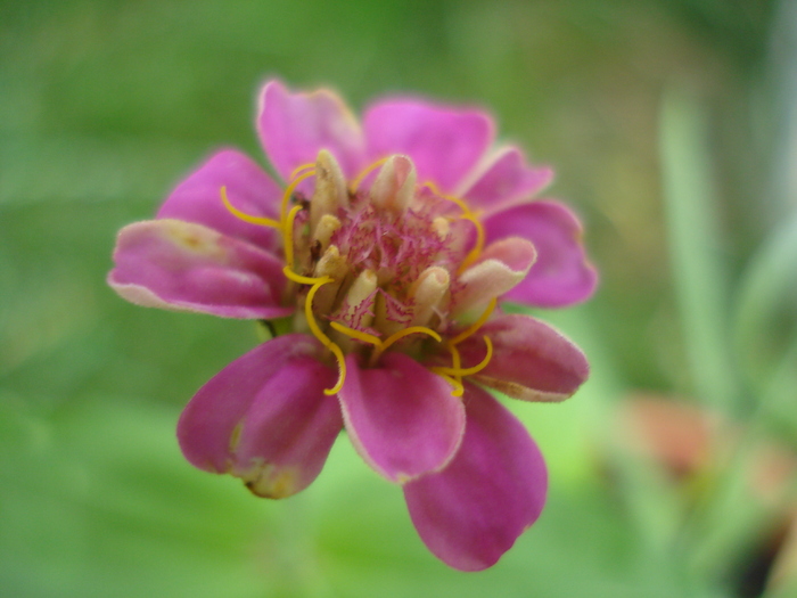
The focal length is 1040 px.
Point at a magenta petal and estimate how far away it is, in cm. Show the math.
Pixel: (479, 489)
Endpoints: (450, 564), (509, 414)
Size in the image = √((509 - 450)² + (564 - 414)²) = 161 px
Actual size ≈ 1.4 cm
Depth = focal length × actual size / size in the image = 1040 × 1.4 / 161 = 9.0 cm
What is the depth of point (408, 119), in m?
0.121
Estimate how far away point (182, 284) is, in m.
0.096
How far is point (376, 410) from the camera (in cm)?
9.5
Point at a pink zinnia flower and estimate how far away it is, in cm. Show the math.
Pixel: (375, 306)
Endpoints: (228, 149), (542, 505)
Size in the image = √((542 - 228)² + (505 - 149)²) = 475 px
Actual size ≈ 4.5 cm
Depth = focal length × actual size / size in the image = 1040 × 4.5 / 475 = 9.9 cm
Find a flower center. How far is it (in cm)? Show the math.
Pixel: (377, 262)
Endpoints: (290, 175), (479, 369)
Size in the image = √((479 - 290)² + (369 - 175)²) = 271 px
Actual size ≈ 2.6 cm
Depth = focal length × actual size / size in the image = 1040 × 2.6 / 271 = 10.0 cm
